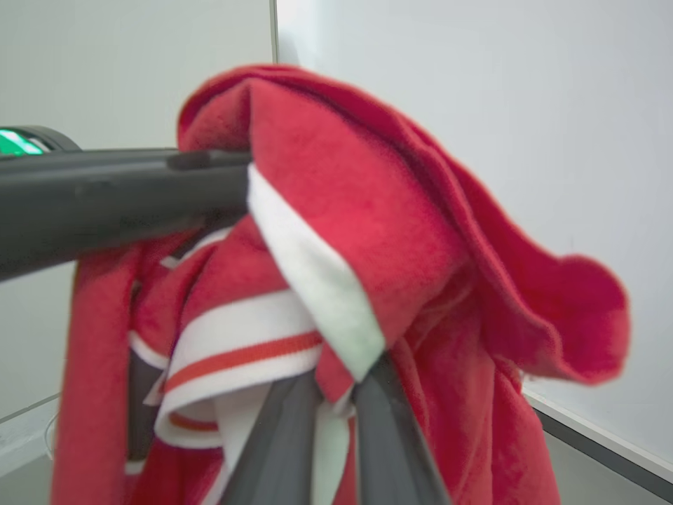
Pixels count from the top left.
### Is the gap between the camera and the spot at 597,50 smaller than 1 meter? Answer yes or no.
Yes.

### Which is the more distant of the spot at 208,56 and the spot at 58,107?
The spot at 208,56.

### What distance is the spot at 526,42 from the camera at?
About 0.509 meters.

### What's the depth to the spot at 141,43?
About 0.652 meters.

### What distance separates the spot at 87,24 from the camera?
About 0.562 meters.

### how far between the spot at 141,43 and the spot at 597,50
About 0.743 meters.

